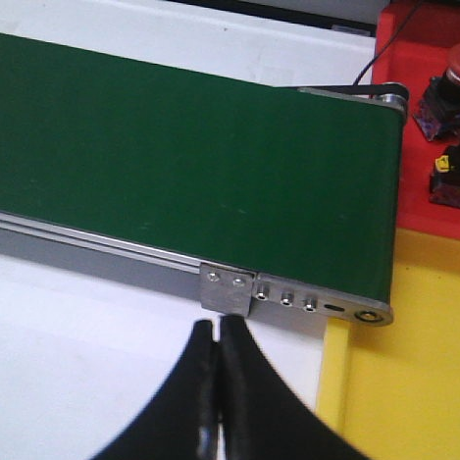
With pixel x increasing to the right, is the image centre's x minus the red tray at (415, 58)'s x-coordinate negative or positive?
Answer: negative
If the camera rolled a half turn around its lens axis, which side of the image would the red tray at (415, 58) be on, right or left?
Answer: left
